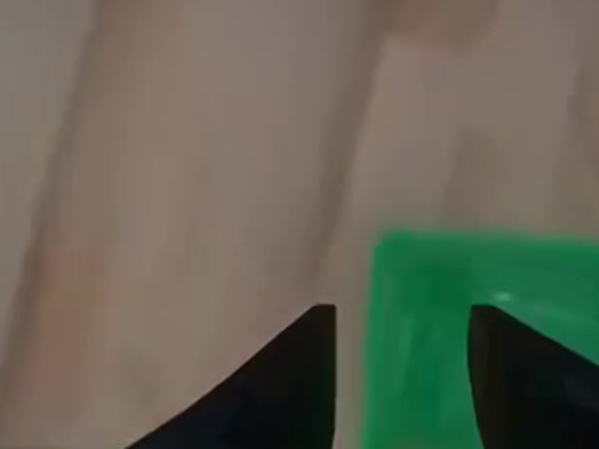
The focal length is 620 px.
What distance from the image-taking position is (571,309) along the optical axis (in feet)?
0.871

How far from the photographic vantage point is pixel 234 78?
29.9 cm

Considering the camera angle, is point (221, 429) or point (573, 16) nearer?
point (221, 429)

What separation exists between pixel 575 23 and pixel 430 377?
184mm

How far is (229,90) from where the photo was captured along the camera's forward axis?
29.9 centimetres

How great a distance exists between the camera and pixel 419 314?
277 mm

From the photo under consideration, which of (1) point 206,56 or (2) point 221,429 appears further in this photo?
(1) point 206,56

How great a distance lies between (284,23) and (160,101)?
70mm

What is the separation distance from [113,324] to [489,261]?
0.177 m

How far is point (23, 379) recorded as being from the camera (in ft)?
0.994

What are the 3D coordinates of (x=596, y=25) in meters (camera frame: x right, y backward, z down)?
(0.144, -0.287, -0.097)

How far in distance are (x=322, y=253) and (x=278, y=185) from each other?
0.127ft

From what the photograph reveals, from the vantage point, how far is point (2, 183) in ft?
1.003

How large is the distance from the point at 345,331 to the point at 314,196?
0.216ft

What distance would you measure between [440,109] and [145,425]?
0.676ft

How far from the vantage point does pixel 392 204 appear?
293mm

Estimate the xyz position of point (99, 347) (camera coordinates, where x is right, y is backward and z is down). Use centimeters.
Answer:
(-9.4, -30.1, 5.8)

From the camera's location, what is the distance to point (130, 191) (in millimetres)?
301

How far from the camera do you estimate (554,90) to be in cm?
28.8

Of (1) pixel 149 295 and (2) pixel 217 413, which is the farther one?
(1) pixel 149 295

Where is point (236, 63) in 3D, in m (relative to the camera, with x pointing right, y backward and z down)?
(-0.029, -0.299, -0.077)
